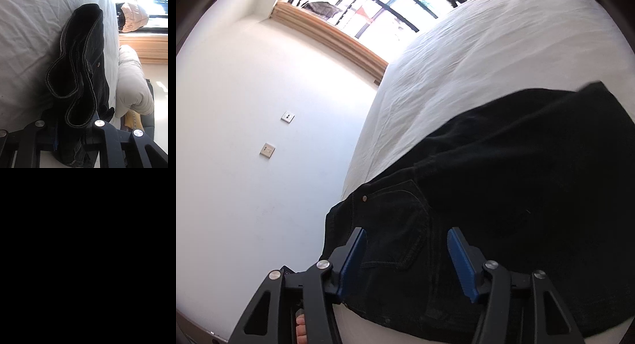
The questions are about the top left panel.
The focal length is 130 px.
Prompt: What's the depth of point 55,139 in this frame? (Unit: cm)
Response: around 7.0cm

Prompt: I need to know: is point 166,95 nearer the camera than point 23,133 is?
Response: no

Prompt: Please tell me whether point 16,139 or point 162,88 is farther from the camera.
Response: point 162,88

Prompt: I need to know which is nearer the camera, point 14,133 or point 127,14.
Response: point 14,133

Prompt: What's the spatial distance between point 166,95 and point 14,133? (Unit: cm)
Response: around 289.5cm

